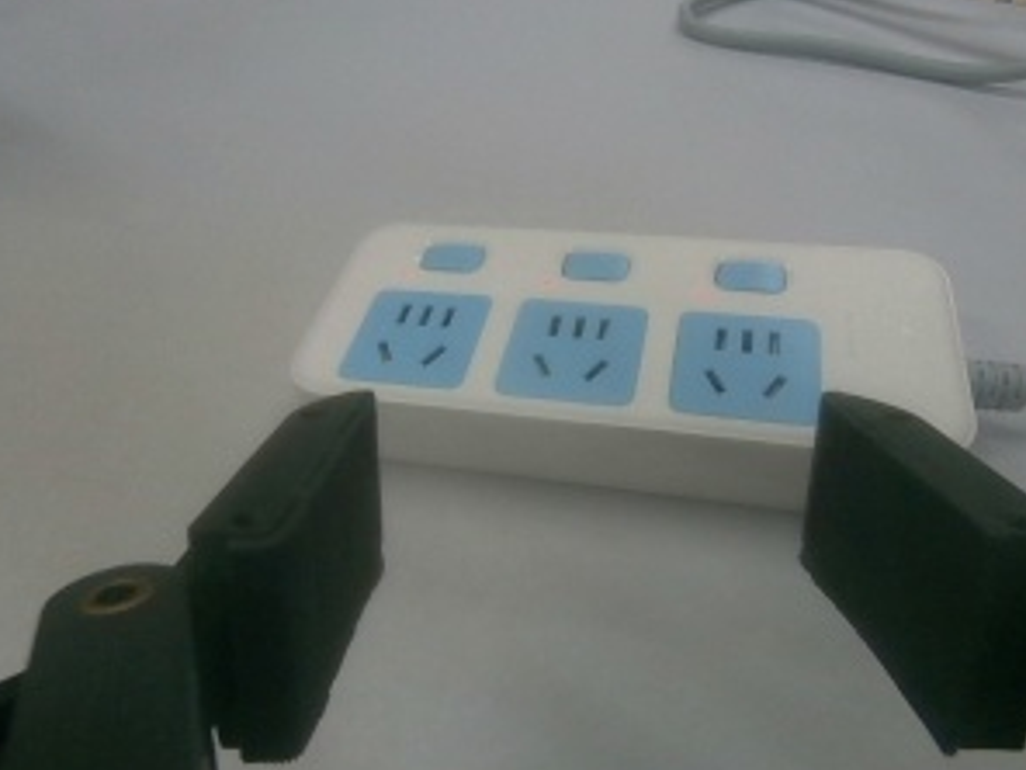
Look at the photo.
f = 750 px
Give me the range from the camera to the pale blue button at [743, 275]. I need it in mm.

199 millimetres

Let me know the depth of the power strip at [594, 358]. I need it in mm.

186 millimetres

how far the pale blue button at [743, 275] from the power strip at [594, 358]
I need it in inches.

1.9 inches

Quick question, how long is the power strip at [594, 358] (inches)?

6.4 inches

